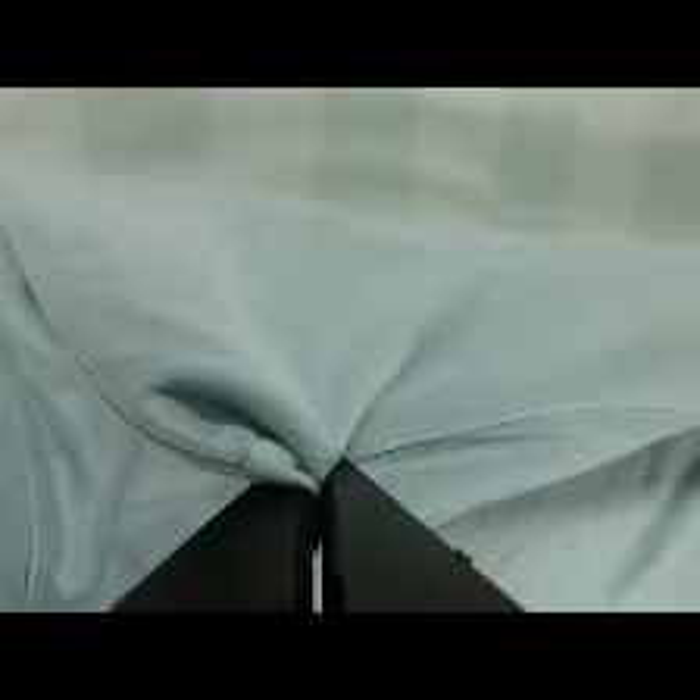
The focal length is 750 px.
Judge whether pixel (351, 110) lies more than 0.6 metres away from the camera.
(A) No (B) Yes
(A)
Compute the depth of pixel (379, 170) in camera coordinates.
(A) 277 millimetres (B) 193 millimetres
(A)
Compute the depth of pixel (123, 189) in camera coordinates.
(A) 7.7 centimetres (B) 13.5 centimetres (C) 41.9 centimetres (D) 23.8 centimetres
(D)
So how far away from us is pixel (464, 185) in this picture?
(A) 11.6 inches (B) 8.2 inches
(A)
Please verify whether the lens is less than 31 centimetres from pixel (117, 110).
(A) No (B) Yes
(B)
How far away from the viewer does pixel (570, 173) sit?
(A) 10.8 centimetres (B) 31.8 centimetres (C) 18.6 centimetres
(B)
